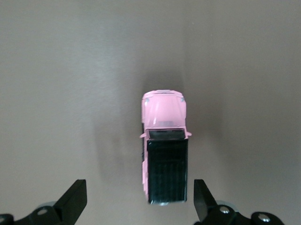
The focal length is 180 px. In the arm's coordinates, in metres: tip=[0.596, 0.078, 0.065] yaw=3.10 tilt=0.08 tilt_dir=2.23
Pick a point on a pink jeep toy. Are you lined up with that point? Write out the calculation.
Pink jeep toy: pixel (165, 152)
Where the gripper would land: (140, 155)
Offset right in the image ≈ 0.025 m
Offset up in the image ≈ 0.021 m
Image right, in the arm's axes = (cos(yaw), sin(yaw)) = (cos(3.10), sin(3.10)) = (-0.999, 0.042)
Image up, in the arm's axes = (-sin(yaw), cos(yaw)) = (-0.042, -0.999)
Move = offset right · image right + offset up · image up = 0.025 · (-0.999, 0.042) + 0.021 · (-0.042, -0.999) = (-0.026, -0.020) m
Goal = tip + move = (0.596, 0.078) + (-0.026, -0.020) = (0.570, 0.058) m
Length of the move = √((-0.026)² + (-0.020)²) = 0.033 m
Lined up (within 0.02 m)? 0.033 ≥ 0.02, so no
